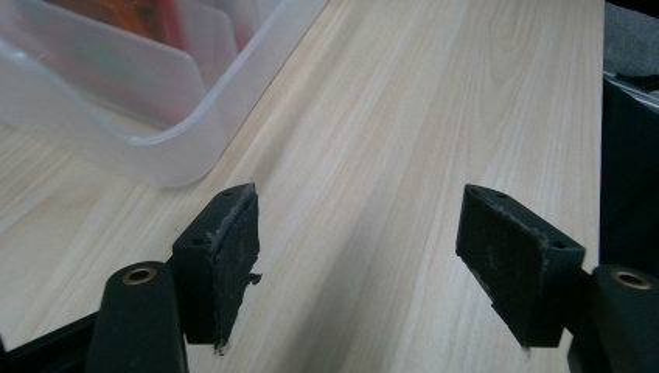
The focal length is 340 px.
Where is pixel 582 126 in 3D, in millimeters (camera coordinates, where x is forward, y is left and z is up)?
(211, -159, 38)

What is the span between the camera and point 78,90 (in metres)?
0.18

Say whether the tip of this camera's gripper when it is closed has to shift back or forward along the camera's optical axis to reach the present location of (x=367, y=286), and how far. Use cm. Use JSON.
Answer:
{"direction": "forward", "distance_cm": 4.0}

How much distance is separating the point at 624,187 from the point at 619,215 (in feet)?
0.09

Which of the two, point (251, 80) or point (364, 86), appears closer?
point (251, 80)

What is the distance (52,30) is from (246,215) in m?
0.13

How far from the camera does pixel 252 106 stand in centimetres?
18.9

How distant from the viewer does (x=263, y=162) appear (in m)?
0.18

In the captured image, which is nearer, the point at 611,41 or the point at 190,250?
the point at 190,250

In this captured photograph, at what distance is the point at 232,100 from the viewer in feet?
0.50

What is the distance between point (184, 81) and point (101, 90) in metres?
0.07

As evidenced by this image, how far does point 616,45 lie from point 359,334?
164.3 centimetres

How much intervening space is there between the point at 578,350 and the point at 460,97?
17.7 centimetres

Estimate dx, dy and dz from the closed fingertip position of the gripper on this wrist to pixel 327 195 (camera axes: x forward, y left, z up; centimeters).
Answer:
(6.0, 1.1, 0.3)

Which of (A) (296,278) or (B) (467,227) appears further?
(A) (296,278)

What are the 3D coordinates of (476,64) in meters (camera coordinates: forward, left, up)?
(0.230, -0.101, 0.084)

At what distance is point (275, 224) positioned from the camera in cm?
16.4

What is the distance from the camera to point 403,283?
0.16 m

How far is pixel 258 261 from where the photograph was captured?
0.15 meters

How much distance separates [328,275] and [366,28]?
176 millimetres

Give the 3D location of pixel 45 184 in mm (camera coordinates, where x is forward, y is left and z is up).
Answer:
(164, 139, 1)

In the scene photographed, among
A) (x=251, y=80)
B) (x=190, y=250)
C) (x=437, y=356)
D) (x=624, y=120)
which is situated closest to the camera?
(x=190, y=250)

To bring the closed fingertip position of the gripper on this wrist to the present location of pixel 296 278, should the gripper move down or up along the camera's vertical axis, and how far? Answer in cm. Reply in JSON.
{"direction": "down", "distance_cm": 3.4}

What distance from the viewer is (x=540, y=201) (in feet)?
0.60

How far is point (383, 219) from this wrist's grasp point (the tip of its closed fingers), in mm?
60

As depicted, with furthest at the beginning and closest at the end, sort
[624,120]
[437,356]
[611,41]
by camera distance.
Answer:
[611,41] → [624,120] → [437,356]

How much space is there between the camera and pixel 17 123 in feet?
0.53
